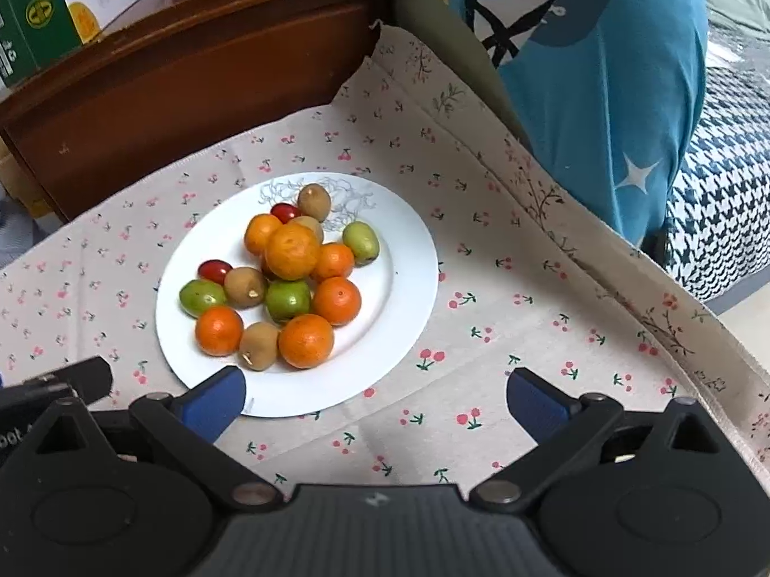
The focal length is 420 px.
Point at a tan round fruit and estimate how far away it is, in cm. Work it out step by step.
Pixel: (245, 284)
Edges: (245, 266), (245, 307)
Apparent size = 307 - 266 = 41 px
True size ≈ 2.7 cm
Depth = focal length * true size / apparent size = 420 * 2.7 / 41 = 27.7 cm
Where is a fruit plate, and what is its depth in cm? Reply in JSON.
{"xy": [398, 287], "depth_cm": 27.1}
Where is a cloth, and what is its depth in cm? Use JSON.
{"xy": [541, 289], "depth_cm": 26.2}
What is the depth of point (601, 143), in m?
0.175
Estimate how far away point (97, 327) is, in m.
0.289
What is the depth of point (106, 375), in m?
0.157
